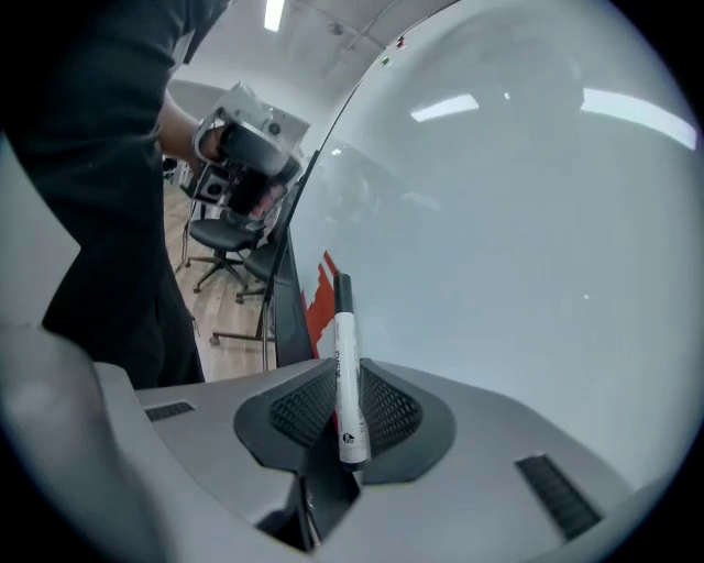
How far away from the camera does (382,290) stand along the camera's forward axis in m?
0.135

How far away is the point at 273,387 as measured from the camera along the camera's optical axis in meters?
0.064

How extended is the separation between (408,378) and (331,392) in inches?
2.29

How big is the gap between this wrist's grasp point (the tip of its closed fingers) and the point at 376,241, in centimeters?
10.5

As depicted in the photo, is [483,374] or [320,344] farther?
[320,344]

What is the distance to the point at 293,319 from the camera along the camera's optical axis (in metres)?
0.257

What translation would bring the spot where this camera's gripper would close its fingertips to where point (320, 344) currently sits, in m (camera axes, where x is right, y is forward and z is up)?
(-0.033, 0.090, -0.028)

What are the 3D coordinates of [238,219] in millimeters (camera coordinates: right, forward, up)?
(-1015, 1259, 534)

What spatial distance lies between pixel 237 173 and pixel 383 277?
0.202 metres

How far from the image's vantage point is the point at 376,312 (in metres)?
0.134

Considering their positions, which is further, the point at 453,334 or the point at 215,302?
the point at 215,302

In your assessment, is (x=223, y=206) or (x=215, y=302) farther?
(x=215, y=302)

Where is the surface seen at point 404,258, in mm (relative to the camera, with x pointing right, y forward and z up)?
(39, 122, 16)

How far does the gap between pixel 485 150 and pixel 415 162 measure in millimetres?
65

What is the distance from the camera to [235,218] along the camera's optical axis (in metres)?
1.253

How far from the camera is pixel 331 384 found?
103 mm

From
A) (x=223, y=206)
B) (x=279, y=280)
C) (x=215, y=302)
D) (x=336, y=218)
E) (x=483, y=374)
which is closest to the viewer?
(x=483, y=374)

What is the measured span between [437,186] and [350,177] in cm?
17.6

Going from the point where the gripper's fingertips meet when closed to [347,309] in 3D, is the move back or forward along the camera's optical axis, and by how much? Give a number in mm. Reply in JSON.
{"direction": "forward", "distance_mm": 30}

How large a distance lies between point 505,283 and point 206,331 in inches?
53.33

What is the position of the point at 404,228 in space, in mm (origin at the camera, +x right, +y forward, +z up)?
(41, 128, 42)

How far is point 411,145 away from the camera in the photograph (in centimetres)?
13.5

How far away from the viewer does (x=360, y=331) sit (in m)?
0.144

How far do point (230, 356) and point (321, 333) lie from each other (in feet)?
3.386

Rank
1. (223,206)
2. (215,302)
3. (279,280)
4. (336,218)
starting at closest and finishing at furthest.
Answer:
(223,206)
(336,218)
(279,280)
(215,302)

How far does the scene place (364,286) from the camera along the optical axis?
0.154 meters

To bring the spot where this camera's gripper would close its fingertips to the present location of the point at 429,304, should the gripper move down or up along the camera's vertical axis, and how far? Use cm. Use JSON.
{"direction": "up", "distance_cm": 3.8}
